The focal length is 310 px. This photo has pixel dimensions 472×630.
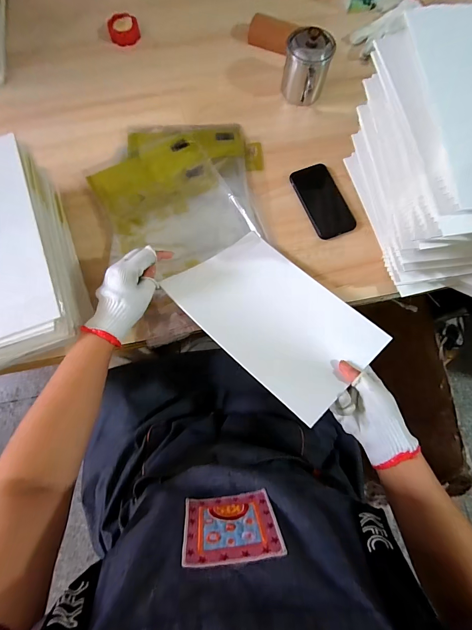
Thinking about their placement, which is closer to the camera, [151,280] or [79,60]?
[151,280]

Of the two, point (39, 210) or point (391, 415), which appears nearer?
point (391, 415)

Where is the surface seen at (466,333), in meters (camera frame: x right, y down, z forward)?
(1.011, 0.083, 1.354)

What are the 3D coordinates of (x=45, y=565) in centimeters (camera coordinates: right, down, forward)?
(-16.5, 21.7, 26.8)

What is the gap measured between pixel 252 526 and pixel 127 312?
0.942ft

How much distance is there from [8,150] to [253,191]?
0.385 metres

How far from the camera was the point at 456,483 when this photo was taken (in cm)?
78.3

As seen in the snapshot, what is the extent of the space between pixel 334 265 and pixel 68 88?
0.677m

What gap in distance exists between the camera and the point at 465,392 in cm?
130.3

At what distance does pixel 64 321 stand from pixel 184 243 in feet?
0.806

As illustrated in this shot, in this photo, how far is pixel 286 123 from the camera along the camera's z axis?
64.6 cm

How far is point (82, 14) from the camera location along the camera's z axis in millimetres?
673

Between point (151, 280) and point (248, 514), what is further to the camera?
point (151, 280)

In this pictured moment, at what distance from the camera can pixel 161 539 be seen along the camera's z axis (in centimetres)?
25.5

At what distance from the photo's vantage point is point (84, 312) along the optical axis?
47.3 centimetres

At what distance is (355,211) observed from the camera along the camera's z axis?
22.80 inches

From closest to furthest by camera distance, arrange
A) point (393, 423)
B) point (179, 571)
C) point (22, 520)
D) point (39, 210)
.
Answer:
point (179, 571), point (22, 520), point (393, 423), point (39, 210)

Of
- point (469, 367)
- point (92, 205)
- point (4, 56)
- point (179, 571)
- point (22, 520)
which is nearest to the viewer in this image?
point (179, 571)

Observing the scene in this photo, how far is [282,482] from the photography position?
32.9cm

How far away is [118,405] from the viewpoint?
553 millimetres

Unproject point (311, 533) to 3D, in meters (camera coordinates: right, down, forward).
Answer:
(0.064, 0.184, 0.261)

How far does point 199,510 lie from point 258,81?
2.521 feet

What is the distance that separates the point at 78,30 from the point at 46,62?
4.05 inches
